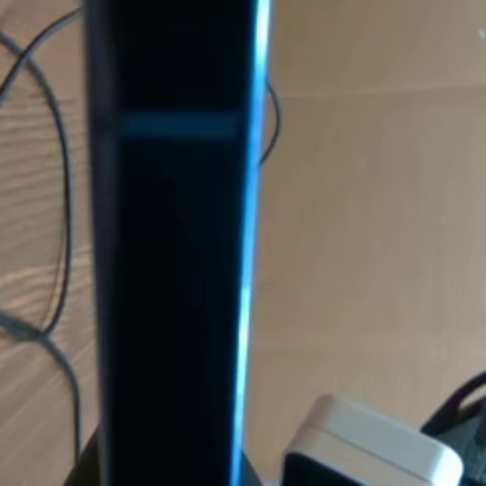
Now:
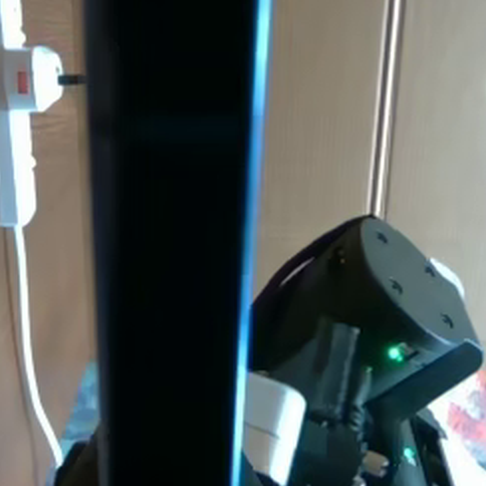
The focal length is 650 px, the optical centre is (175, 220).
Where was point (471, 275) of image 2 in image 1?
out of view
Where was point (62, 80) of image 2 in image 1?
hidden
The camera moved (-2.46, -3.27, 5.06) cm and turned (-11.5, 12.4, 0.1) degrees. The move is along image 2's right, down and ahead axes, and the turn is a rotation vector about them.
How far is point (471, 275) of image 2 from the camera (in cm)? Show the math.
Match in image 1: out of view, so can't triangulate
Depth ~ 101.9 cm
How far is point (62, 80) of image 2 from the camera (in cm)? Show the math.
Match in image 1: hidden, so can't triangulate
Depth ~ 55.4 cm
